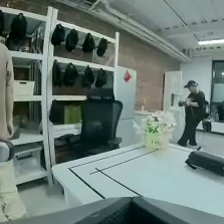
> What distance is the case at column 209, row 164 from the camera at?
0.42 m
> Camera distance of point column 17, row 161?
1.42 m
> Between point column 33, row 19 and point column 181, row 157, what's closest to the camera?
Point column 181, row 157
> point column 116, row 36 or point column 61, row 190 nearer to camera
Point column 61, row 190
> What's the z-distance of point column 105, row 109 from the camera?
1.79 m
